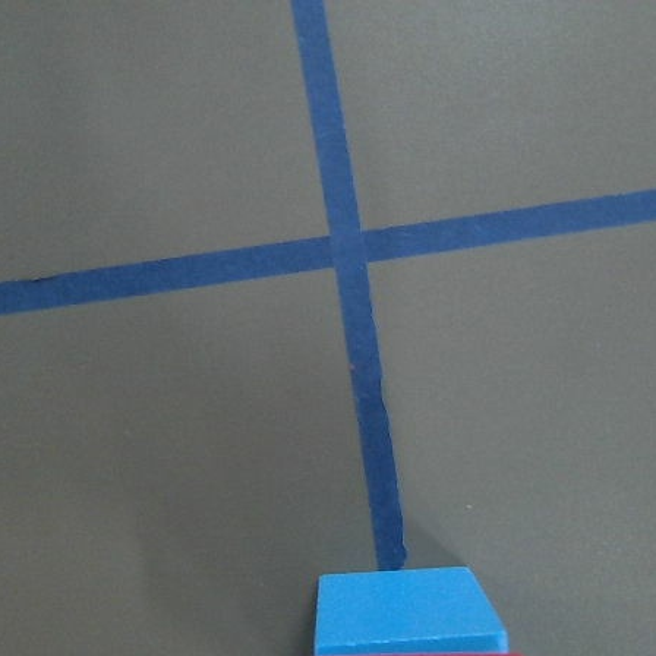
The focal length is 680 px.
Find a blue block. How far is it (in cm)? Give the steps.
Pixel: (422, 611)
Edges: (317, 613), (494, 609)
Size in the image = √((494 - 317)² + (613 - 609)²) = 177 px
Physical size ≈ 4.8 cm
Depth = focal length · physical size / size in the image = 680 · 4.8 / 177 = 18.4 cm
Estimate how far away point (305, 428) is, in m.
0.212
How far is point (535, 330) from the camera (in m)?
0.214
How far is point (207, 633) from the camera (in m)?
0.213
